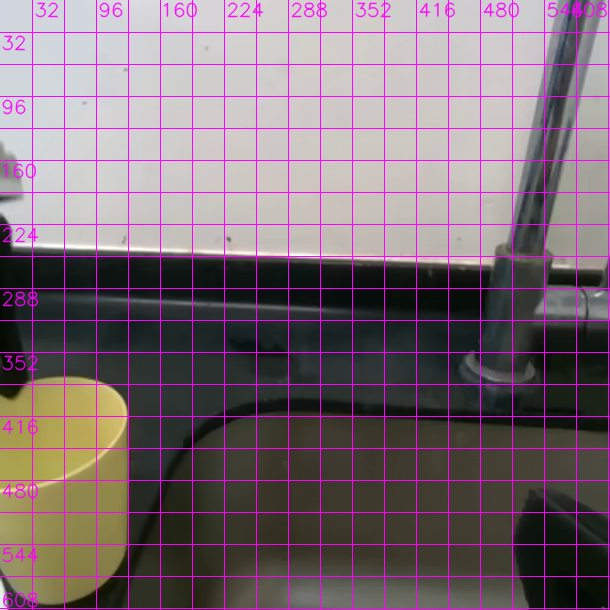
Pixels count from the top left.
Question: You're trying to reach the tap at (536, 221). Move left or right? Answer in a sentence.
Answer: The lateral correction needed for the tap at (536, 221) is to the right.

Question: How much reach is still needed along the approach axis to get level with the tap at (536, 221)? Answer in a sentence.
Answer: In the pointing direction, the distance still to close between the jaws and the tap at (536, 221) is 28.0cm.

